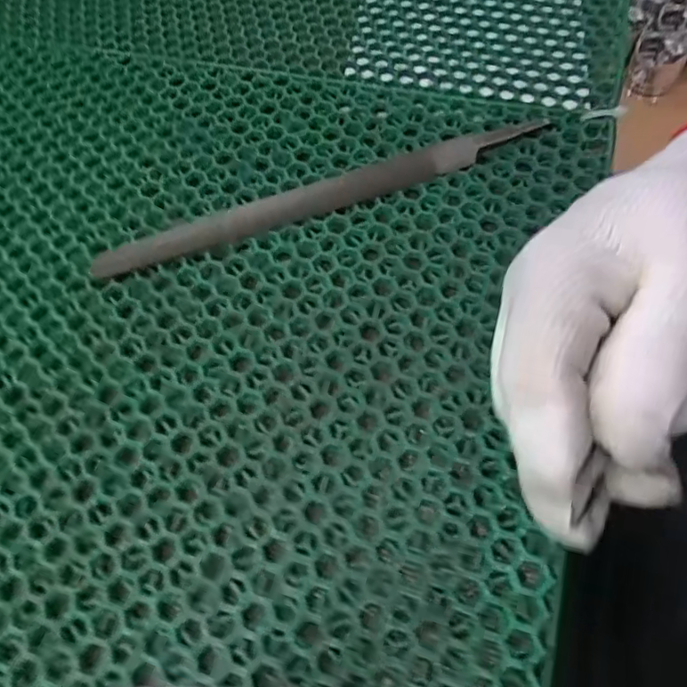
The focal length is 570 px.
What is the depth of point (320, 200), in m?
0.288
